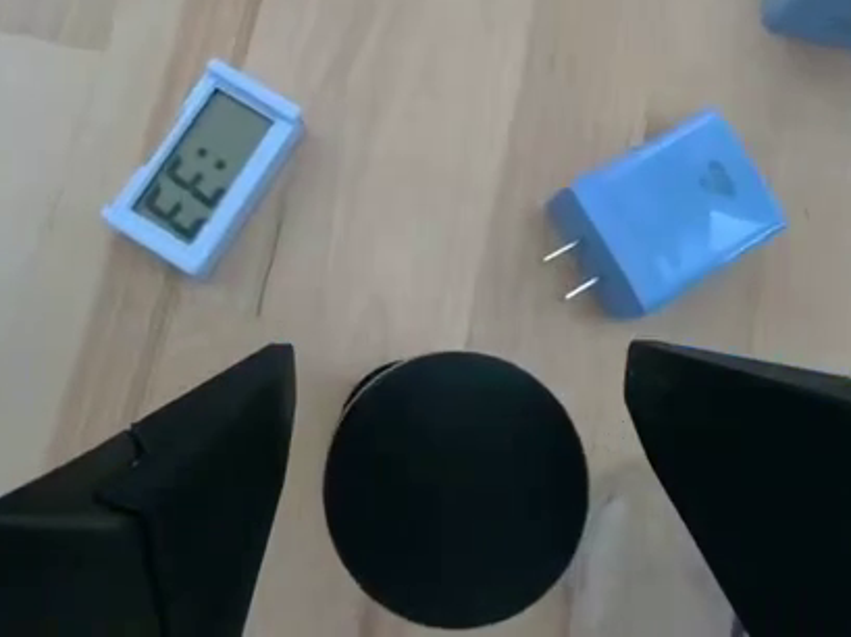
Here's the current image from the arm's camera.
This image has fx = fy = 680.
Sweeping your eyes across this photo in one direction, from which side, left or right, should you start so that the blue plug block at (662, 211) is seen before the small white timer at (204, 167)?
right
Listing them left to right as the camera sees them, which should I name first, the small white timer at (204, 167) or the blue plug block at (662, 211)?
the small white timer
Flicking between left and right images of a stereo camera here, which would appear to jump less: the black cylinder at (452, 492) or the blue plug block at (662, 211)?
the blue plug block
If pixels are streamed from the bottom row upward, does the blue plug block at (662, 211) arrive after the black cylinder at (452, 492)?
yes
